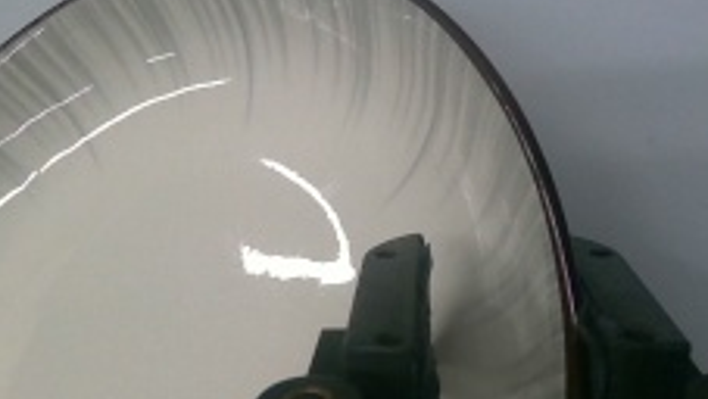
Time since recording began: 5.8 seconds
Do you think the plate @ 157,344 or the spot at pixel 597,48 is closer to the camera? The spot at pixel 597,48
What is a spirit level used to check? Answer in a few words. Whether a surface is level or plumb
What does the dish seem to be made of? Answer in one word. Ceramic
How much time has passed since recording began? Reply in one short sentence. 5.8 seconds have passed since recording began.
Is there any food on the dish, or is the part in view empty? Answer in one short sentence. The part of the dish in view is empty.
Roughly how far is the spot at pixel 597,48 from the plate @ 157,344 in the actual scene in meters? Approx. 0.109 metres
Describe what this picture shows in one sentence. A close-up of a pale round dish with a dark rim and grey streaks around its edge, with dark gripper fingers on either side of the rim at the lower right.
